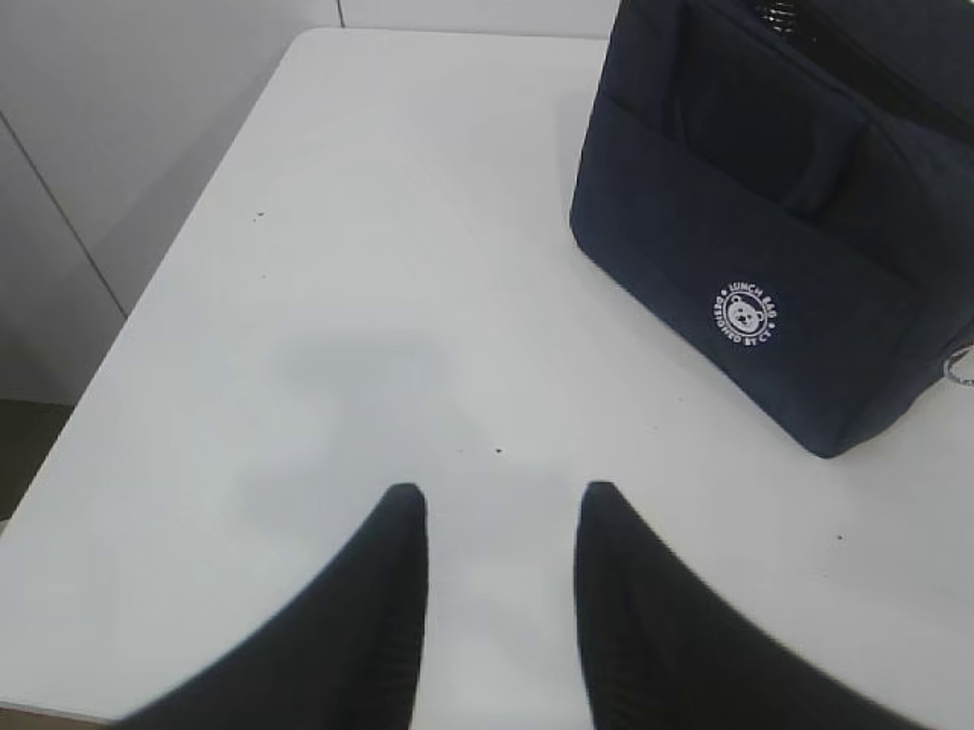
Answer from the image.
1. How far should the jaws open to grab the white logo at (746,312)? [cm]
Approx. 3.2 centimeters.
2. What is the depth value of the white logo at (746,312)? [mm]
Approx. 362 millimeters.
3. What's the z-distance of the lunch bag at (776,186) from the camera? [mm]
Approx. 324 millimeters.
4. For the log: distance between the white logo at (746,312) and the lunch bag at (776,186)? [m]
Approx. 0.065 meters.
